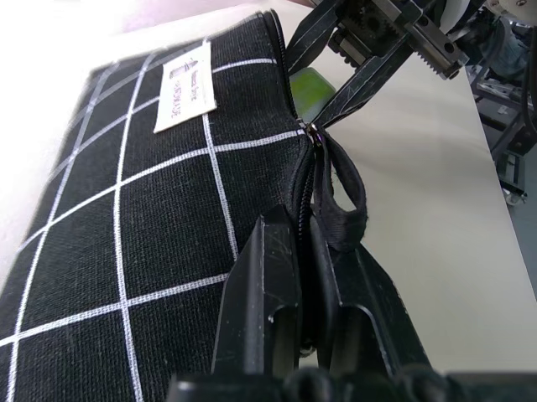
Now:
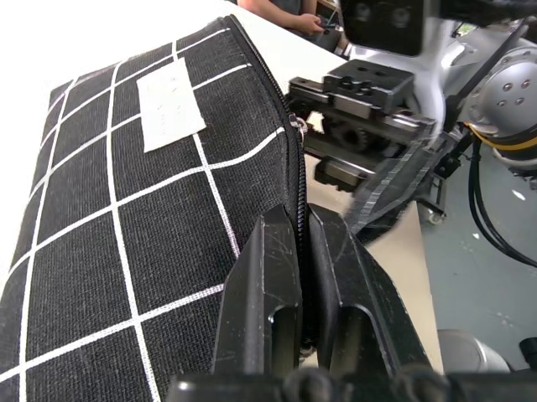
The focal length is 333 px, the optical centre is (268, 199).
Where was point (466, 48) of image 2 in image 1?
out of view
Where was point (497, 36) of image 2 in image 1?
out of view
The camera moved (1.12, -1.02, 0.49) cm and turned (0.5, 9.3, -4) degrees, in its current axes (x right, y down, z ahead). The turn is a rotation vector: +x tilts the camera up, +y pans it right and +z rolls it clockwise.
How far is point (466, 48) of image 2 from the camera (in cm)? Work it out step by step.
In image 1: out of view, so can't triangulate
Depth by eye ≈ 19.8 cm
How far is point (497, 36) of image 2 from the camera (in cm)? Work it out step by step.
In image 1: out of view, so can't triangulate
Depth by eye ≈ 19.7 cm
